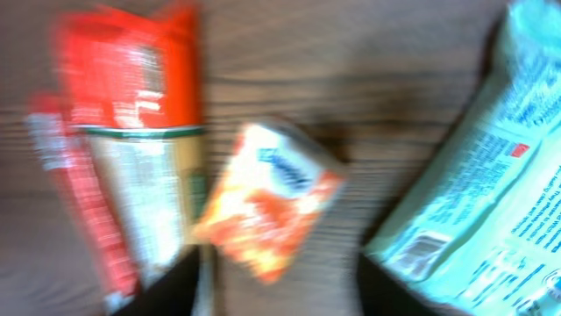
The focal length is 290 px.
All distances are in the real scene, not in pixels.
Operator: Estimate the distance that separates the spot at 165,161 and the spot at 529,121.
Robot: About 156 millimetres apart.
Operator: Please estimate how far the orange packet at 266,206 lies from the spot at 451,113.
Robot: The distance is about 94 millimetres.
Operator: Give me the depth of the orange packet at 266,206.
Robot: About 138 millimetres.
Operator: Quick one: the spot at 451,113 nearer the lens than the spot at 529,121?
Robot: No.
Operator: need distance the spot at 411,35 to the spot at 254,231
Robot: Approximately 117 millimetres.
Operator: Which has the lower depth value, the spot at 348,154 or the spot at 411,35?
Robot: The spot at 411,35 is the nearer one.
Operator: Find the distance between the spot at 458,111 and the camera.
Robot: Its depth is about 125 millimetres.
